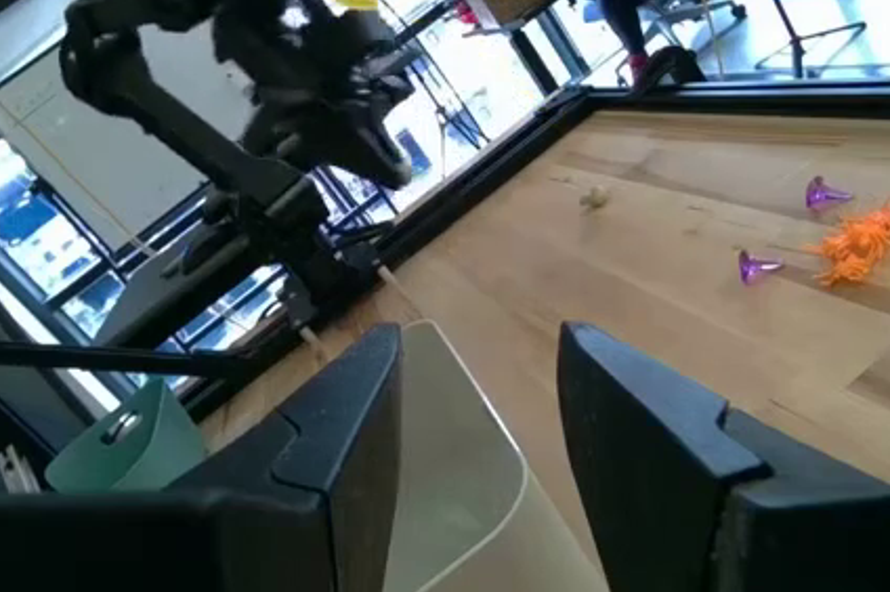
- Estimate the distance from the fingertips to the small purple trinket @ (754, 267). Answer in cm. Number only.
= 33.3
